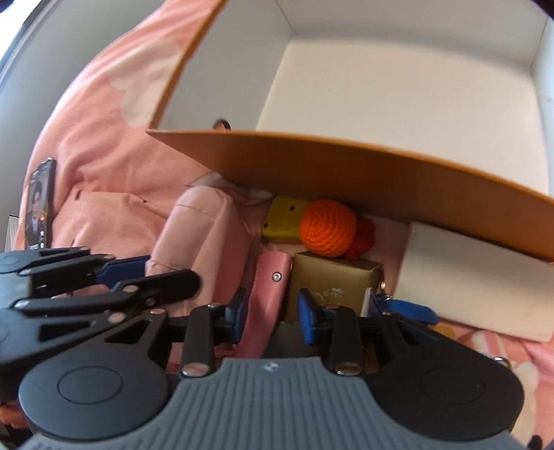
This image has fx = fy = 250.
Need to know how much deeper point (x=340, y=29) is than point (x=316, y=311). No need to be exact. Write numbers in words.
one hundred twenty-four millimetres
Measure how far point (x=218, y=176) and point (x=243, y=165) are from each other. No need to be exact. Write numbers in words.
sixty-seven millimetres
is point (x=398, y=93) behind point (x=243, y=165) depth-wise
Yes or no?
yes
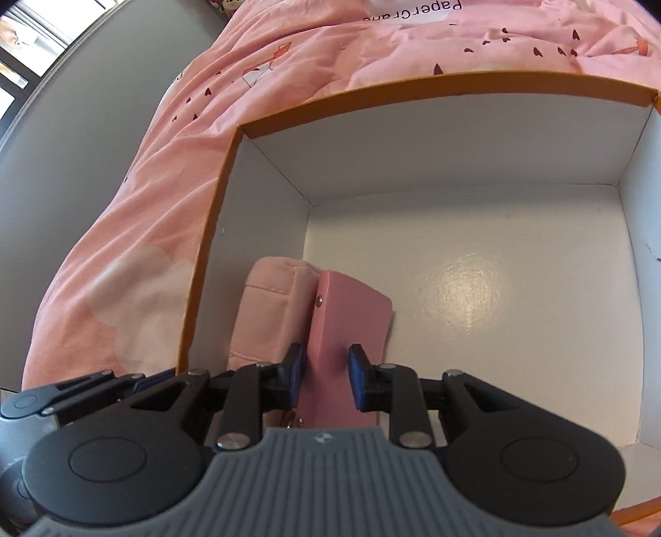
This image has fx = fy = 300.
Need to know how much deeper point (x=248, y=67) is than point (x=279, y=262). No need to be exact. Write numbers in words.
two hundred fourteen millimetres
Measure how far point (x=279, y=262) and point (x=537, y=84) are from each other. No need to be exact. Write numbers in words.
one hundred eighty-seven millimetres
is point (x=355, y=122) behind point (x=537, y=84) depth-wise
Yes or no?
yes
